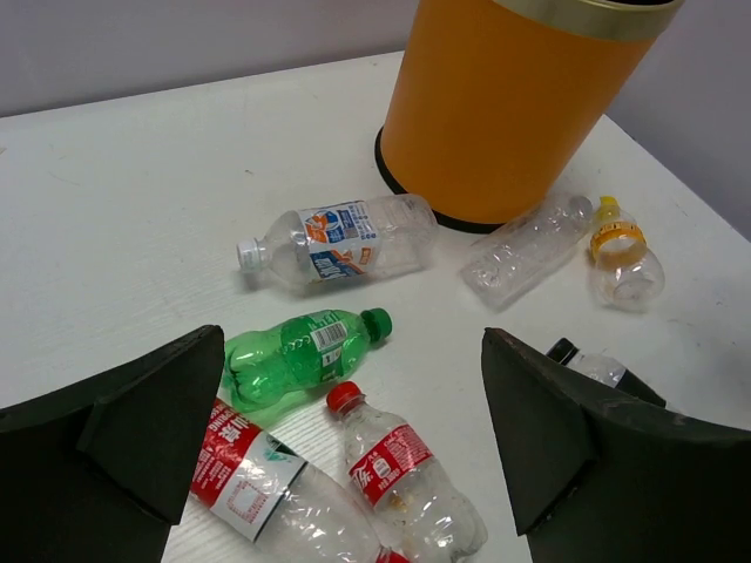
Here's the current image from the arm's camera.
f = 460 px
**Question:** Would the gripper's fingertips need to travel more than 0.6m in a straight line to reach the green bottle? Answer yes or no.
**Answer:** no

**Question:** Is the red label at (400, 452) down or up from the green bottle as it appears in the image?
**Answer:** down

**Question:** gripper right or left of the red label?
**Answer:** left

